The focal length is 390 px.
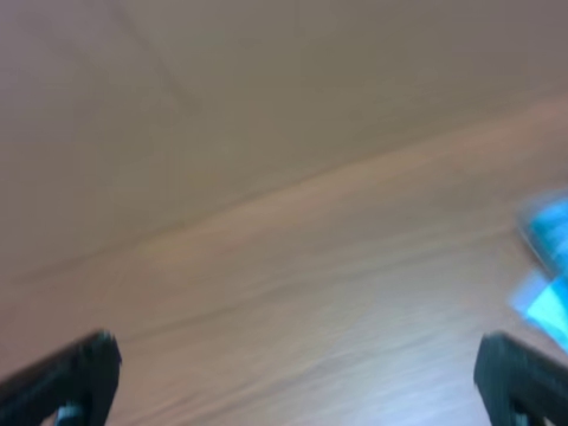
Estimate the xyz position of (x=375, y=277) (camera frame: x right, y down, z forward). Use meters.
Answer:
(0.100, 0.070, 0.413)

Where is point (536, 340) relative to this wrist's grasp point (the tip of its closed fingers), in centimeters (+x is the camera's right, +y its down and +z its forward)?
(21.8, 7.7, 23.0)

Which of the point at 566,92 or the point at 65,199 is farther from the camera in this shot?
the point at 65,199

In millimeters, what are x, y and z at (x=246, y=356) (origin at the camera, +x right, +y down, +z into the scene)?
(-40, 158, 422)

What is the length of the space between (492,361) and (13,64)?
448mm

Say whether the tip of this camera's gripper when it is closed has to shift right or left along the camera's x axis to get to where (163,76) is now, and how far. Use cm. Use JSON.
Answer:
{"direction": "left", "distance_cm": 12.7}

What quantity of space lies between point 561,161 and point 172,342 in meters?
0.49

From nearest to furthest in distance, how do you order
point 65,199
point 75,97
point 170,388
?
1. point 75,97
2. point 170,388
3. point 65,199

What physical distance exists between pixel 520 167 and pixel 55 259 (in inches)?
26.77

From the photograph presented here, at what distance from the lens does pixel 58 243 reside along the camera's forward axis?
0.60m

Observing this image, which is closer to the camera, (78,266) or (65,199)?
(65,199)

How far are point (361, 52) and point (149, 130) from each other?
0.839 feet

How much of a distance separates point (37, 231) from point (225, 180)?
0.29 metres

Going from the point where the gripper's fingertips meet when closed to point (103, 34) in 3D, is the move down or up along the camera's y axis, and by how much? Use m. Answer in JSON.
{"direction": "up", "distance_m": 0.199}

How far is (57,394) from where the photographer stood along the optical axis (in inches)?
2.89

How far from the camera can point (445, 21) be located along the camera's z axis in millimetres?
394

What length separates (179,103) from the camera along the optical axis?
1.405 ft

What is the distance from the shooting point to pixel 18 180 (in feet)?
1.59

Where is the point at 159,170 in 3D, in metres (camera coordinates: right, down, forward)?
(-0.162, -0.055, 0.505)

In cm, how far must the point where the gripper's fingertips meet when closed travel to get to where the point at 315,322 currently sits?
33.1

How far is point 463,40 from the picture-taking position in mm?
412

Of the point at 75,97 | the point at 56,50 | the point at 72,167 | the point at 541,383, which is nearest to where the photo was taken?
the point at 541,383

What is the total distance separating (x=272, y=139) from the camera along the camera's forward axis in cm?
48.9

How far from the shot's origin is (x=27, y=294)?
622 mm

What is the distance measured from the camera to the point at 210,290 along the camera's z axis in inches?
19.27

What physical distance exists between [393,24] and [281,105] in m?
0.15

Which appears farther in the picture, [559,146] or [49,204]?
[49,204]
